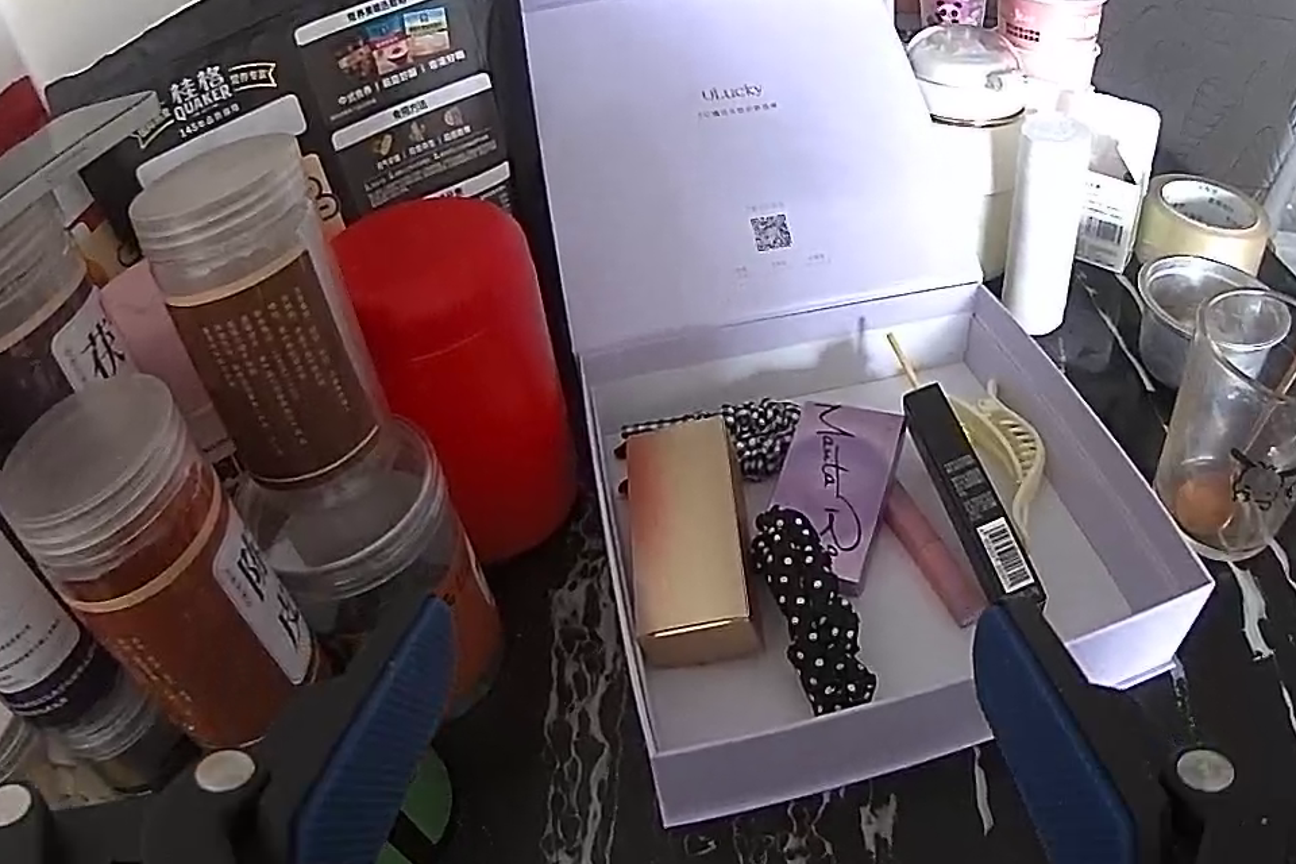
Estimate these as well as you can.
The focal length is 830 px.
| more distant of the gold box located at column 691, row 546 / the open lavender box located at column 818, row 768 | the gold box |
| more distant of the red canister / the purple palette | the purple palette |
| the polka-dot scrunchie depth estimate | 0.309m |
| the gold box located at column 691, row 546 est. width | 0.047m |
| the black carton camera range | 0.339m |
